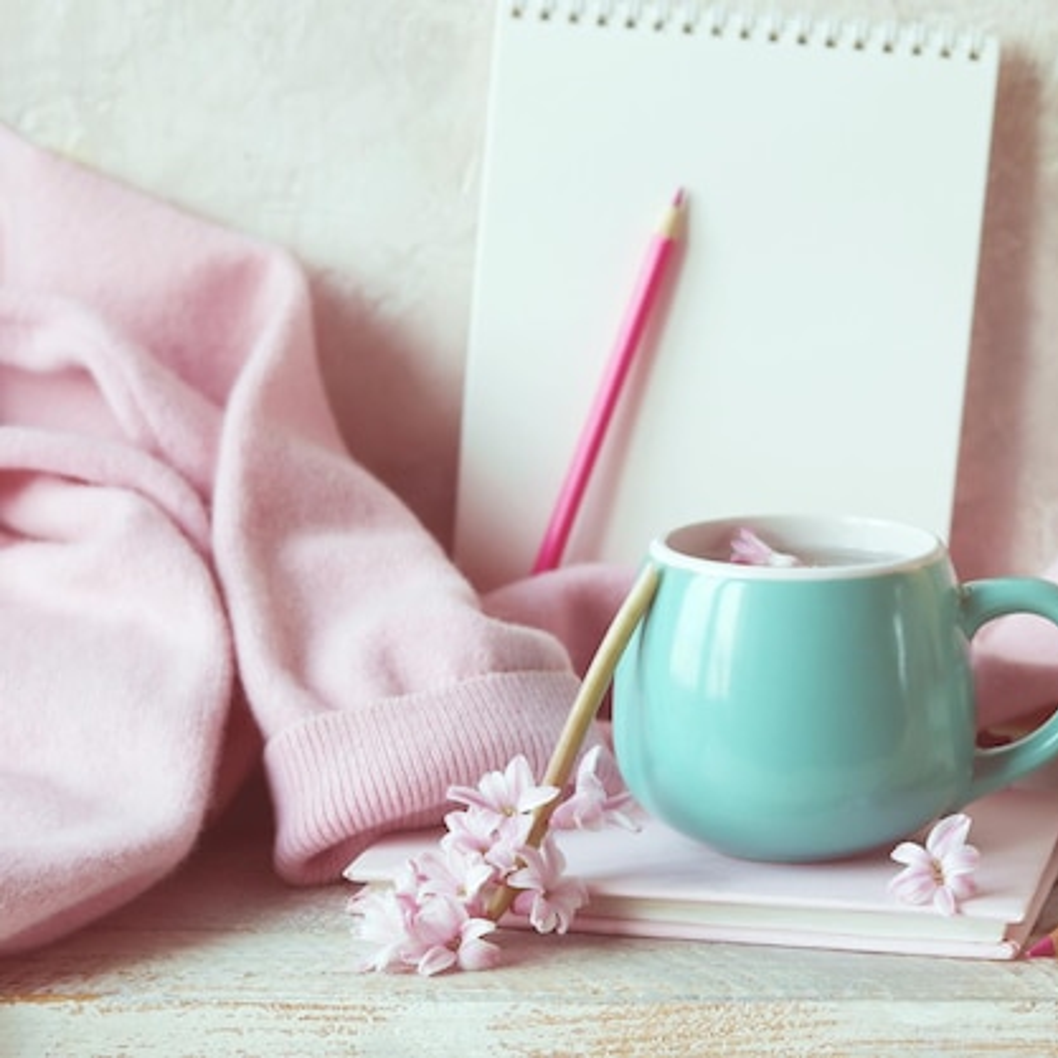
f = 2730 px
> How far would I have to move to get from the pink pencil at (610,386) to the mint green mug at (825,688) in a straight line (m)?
0.197
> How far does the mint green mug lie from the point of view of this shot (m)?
0.717
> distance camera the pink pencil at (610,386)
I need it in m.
0.881
